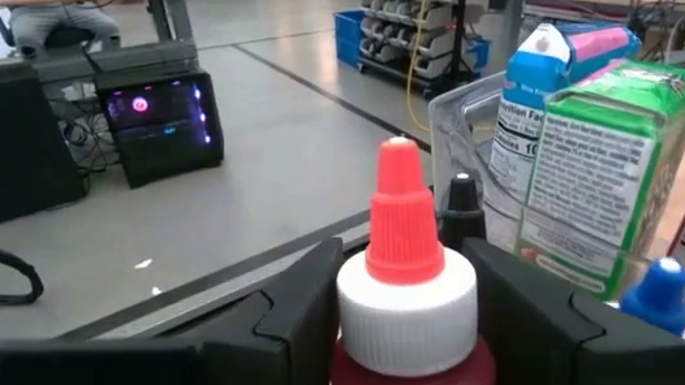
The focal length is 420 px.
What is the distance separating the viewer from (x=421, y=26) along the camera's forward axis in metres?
2.63

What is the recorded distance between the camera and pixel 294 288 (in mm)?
78

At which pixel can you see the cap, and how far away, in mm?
(401, 215), 76 mm

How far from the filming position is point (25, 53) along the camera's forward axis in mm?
2242

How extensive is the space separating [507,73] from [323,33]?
15.753 ft

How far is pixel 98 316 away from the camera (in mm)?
1385

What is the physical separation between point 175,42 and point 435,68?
1637mm

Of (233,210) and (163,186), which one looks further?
(163,186)

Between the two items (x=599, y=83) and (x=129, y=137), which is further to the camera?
(x=129, y=137)

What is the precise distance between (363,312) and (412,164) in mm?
28

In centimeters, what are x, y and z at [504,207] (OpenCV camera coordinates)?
(7.3, 0.7, 18.6)

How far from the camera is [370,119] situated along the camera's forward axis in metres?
2.67

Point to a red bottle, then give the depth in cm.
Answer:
(405, 338), 7.4 cm

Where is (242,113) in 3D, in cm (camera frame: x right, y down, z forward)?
(-65.4, -52.1, 282.2)

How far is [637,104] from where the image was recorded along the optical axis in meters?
0.13

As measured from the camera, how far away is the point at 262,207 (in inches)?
73.77

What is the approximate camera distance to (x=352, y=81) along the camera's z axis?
10.929ft

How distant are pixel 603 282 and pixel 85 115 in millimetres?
2434

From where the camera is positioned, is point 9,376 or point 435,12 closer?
point 9,376

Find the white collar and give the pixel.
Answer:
(405, 299)
